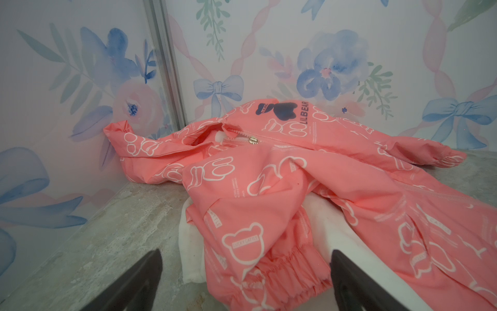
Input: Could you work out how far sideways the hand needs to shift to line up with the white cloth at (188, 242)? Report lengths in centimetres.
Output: Left by 6.1cm
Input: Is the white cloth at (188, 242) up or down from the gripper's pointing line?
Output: Down
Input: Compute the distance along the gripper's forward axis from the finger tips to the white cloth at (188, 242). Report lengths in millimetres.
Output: 74mm
